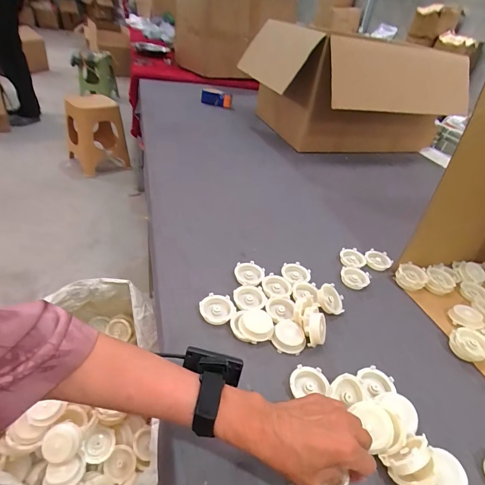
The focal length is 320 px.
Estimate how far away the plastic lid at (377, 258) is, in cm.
73.9
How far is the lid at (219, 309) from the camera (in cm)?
54.8
